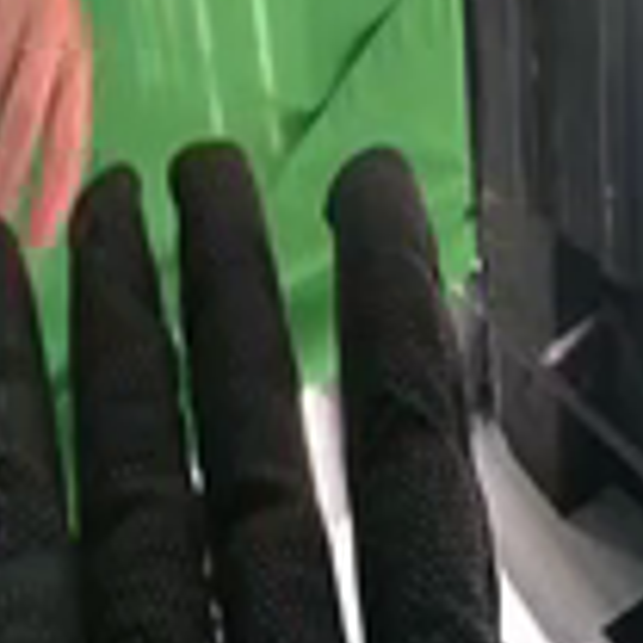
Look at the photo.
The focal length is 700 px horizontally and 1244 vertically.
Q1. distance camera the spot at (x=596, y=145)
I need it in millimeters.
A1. 1802

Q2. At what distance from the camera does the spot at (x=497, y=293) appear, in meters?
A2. 2.206

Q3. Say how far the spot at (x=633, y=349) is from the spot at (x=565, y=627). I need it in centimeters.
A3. 46.4

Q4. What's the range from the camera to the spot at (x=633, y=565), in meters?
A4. 2.079

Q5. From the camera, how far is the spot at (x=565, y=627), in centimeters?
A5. 204.3

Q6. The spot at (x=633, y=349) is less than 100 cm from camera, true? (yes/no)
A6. no

